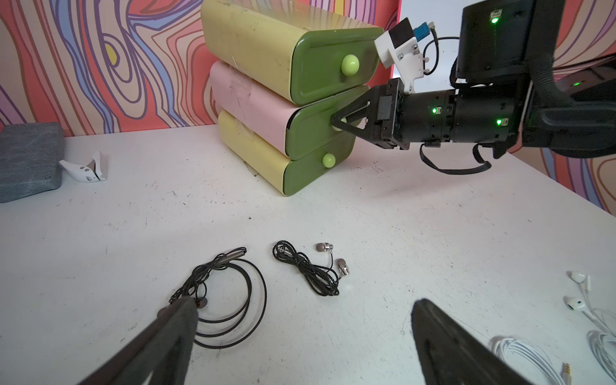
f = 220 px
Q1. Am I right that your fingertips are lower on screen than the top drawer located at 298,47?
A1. Yes

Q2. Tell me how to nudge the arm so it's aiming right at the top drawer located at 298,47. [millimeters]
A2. Left 11mm, up 110mm

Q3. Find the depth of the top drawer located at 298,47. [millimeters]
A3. About 223mm

